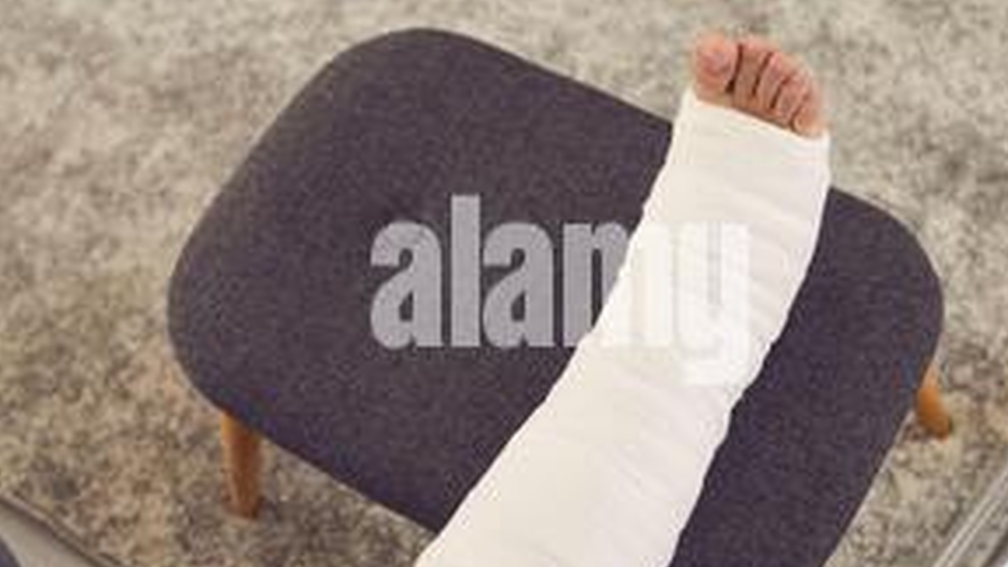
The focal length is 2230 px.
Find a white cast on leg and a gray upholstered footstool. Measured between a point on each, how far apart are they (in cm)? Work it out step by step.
White cast on leg: at (628, 414), depth ≈ 129.8 cm
Gray upholstered footstool: at (474, 397), depth ≈ 140.2 cm
Difference across the image ≈ 9.4 cm
Depth difference = 140.2 - 129.8 = 10.4 cm
Straight-line distance = √(difference across the image² + depth difference²) = √(9.4² + 10.4²) = 14.0 cm
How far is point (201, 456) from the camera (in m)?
1.747
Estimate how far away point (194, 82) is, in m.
1.898
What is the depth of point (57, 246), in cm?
183.6
